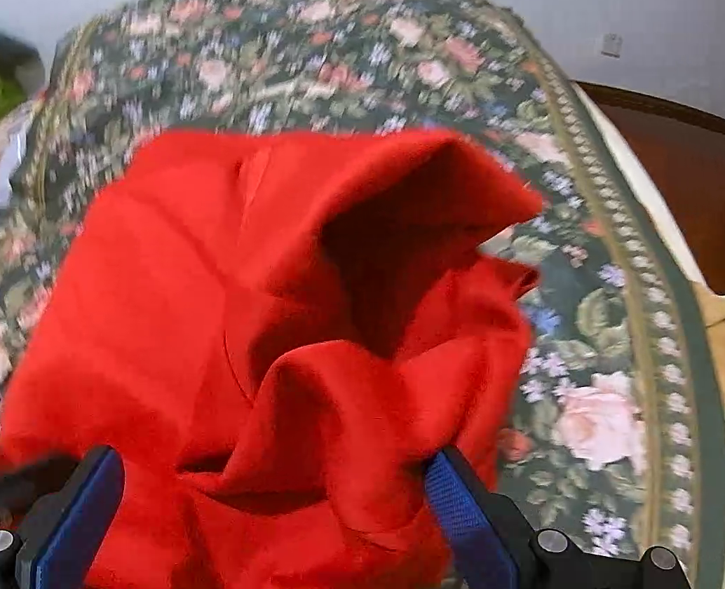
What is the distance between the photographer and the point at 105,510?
79 mm

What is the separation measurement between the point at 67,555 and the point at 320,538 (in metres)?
0.08

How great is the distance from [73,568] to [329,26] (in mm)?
573

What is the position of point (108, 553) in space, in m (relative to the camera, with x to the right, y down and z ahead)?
(-0.082, 0.087, 0.107)

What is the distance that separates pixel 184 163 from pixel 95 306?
4.04 inches

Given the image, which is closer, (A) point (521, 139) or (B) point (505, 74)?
(A) point (521, 139)

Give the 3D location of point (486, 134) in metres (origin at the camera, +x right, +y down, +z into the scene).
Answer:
(0.116, -0.144, 0.361)

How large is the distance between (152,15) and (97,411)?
2.159ft

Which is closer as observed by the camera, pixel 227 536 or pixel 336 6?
pixel 227 536

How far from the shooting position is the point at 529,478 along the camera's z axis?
193 mm

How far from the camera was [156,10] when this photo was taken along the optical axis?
52.4 cm

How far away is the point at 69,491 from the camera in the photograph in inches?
2.79

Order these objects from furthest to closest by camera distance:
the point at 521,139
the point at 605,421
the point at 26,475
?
1. the point at 521,139
2. the point at 605,421
3. the point at 26,475

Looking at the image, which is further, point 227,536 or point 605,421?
point 605,421

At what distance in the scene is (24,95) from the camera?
124.3 centimetres

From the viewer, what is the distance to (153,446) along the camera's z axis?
0.13 meters

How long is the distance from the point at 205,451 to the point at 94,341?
0.07 metres

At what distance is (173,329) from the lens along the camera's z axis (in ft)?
0.48

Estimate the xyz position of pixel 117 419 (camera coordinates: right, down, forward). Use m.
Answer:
(-0.084, 0.043, 0.128)

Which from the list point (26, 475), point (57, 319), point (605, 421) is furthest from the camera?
point (605, 421)

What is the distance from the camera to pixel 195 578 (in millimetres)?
112

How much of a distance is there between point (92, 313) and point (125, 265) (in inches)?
1.05

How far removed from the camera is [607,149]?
0.39 metres
